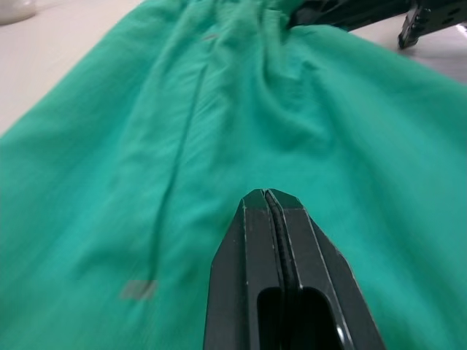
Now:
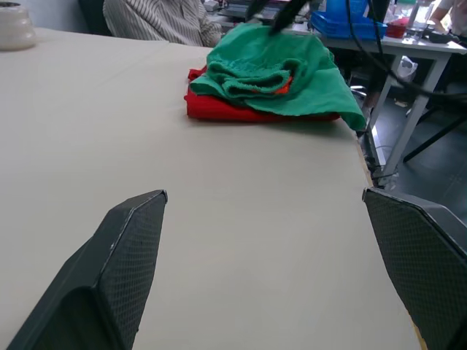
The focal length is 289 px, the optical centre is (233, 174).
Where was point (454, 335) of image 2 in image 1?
on the gripper
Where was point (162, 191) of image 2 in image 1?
on the gripper
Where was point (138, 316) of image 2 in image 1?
on the gripper
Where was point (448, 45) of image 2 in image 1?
out of view
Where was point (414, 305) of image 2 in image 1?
on the gripper
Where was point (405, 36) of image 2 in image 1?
out of view
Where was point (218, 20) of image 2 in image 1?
out of view
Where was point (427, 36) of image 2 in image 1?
out of view
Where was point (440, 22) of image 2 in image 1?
out of view
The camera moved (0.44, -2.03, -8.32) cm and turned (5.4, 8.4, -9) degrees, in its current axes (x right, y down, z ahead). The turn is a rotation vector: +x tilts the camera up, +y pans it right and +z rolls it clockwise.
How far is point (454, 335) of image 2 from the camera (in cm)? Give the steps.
Same point in image 1: it moves with the camera, so can't triangulate
Estimated depth: about 6.1 cm
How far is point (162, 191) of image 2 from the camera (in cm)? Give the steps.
Same point in image 1: it moves with the camera, so can't triangulate
Estimated depth: about 9.4 cm
